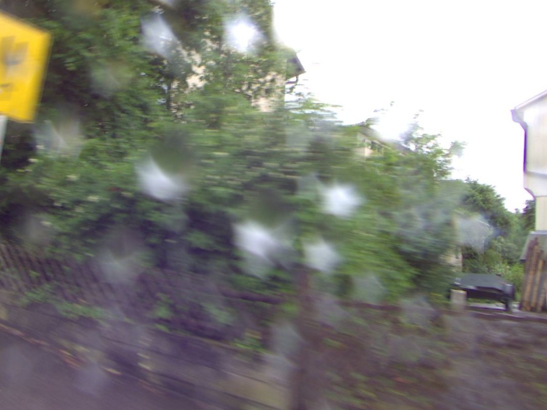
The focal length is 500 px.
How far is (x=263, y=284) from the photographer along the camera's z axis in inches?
194

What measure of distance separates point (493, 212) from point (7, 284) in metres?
34.1

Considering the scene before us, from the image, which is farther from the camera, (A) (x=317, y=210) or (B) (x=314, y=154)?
(B) (x=314, y=154)

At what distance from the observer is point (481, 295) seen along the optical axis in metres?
13.8

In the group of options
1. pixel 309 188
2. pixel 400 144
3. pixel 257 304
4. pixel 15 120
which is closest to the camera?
pixel 15 120

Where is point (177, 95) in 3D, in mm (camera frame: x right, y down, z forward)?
(-1025, -1119, 5250)

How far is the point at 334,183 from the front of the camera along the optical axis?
5274mm

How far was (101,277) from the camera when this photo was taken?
5379 mm

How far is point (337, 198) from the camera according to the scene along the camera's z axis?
194 inches

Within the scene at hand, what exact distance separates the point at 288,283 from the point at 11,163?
4365mm

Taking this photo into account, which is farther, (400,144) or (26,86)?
(400,144)

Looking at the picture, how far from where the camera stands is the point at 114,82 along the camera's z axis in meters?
4.75

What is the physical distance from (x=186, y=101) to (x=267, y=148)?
1.40 m

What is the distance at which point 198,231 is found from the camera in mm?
5854

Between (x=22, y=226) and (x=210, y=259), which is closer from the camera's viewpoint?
(x=210, y=259)

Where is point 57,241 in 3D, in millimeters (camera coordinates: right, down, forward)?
(-2605, 417, 5696)

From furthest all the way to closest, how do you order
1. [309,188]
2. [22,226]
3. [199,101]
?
[22,226], [199,101], [309,188]

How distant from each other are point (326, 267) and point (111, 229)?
2.48 metres

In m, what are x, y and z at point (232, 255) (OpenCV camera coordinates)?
(-0.46, 0.55, 5.48)

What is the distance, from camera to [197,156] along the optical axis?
16.4 feet

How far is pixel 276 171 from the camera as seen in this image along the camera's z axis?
4778mm

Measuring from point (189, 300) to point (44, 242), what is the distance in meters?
3.01

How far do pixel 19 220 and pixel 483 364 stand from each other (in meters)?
6.86
